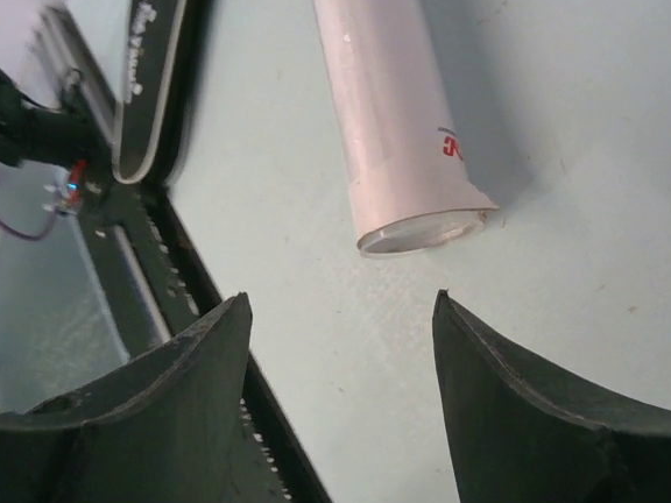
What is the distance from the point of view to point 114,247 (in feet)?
1.832

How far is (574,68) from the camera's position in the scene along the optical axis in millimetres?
255

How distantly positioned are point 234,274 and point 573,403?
14.48 inches

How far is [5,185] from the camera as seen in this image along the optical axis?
826mm

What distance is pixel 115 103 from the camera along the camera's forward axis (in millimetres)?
591

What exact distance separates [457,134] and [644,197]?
10.7 cm

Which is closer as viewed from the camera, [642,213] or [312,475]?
[642,213]

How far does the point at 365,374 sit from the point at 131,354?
0.976ft

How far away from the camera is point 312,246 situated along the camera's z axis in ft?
1.200

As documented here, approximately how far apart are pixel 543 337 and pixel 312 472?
18.9cm

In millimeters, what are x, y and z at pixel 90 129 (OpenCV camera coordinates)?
(-298, -148, 613)

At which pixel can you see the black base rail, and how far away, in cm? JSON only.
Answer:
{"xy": [156, 284], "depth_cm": 49.8}

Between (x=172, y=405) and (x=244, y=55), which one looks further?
(x=244, y=55)

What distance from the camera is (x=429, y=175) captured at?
0.246 metres

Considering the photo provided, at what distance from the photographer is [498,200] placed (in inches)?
10.89

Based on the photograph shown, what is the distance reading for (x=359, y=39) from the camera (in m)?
0.269

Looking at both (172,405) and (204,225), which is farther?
(204,225)

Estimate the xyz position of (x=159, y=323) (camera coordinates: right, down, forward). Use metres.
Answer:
(-0.170, 0.069, 0.488)
